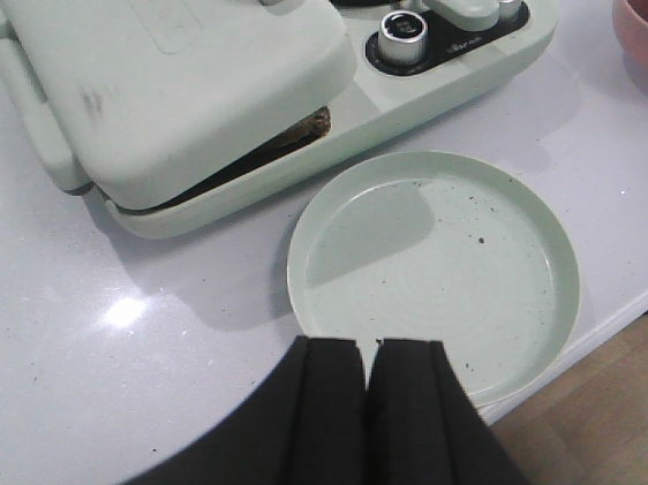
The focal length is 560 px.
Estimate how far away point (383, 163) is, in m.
0.399
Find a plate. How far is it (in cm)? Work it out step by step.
Pixel: (421, 244)
Edges: (300, 220), (575, 317)
Span in the image = √((575 - 300)² + (317 - 220)²) = 292 px
Real span ≈ 18.4 cm
Distance = focal length × real span / span in the image = 560 × 18.4 / 292 = 35.3 cm
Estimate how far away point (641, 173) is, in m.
0.426
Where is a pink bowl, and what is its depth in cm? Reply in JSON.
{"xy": [639, 20], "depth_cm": 42.1}
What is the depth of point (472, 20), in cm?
35.8
